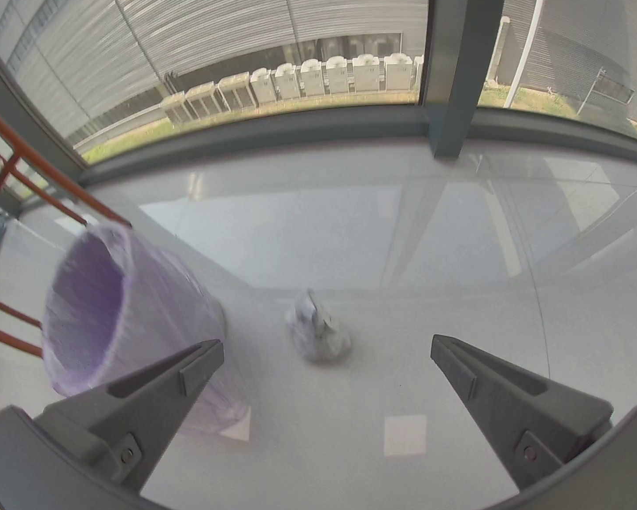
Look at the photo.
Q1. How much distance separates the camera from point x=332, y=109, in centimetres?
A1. Approx. 48.8 cm

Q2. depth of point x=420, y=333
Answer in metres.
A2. Approx. 0.328 m

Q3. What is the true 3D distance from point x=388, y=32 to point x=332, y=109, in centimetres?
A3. Approx. 22.0 cm

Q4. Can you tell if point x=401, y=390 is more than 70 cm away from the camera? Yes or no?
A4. No

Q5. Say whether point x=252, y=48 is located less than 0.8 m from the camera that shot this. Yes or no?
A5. Yes

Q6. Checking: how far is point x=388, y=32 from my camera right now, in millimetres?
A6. Approx. 312 mm

